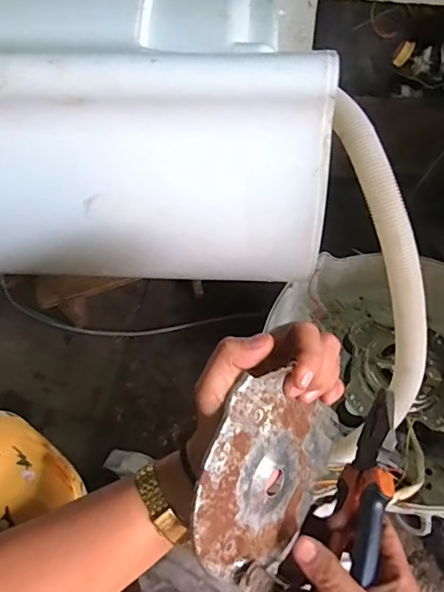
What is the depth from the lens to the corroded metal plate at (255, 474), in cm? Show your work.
Opposite edges: (289, 369), (215, 573)
Real size across the line of sight ≈ 14.0 cm
Apparent size = √((289 - 215)² + (573 - 369)²) = 217 px
Focal length ≈ 490 px
Distance from the camera = focal length · real size / apparent size = 490 · 14.0 / 217 = 31.6 cm
